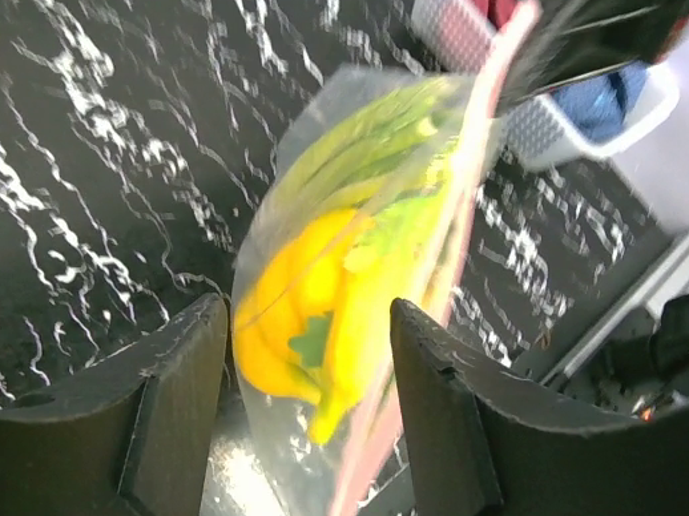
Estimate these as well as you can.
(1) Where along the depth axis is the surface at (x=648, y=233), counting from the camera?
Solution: around 0.756 m
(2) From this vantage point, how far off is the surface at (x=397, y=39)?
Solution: around 0.702 m
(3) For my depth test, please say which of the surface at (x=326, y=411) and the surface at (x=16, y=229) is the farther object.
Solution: the surface at (x=16, y=229)
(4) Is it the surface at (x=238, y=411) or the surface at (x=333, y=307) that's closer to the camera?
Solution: the surface at (x=333, y=307)
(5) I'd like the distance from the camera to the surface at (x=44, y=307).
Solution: around 0.414 m
